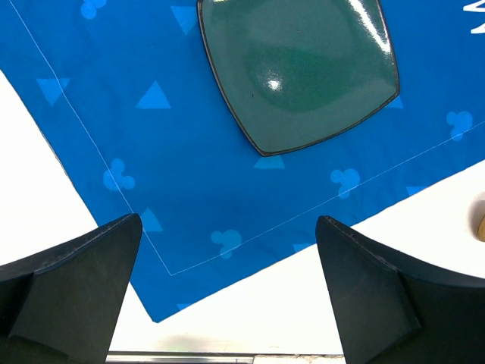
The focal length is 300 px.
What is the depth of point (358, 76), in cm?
31.2
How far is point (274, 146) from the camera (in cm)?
31.6
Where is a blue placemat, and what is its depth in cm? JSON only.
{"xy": [111, 76], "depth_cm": 30.2}
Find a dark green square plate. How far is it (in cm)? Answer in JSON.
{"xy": [304, 68], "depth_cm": 30.9}
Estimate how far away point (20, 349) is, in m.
0.07
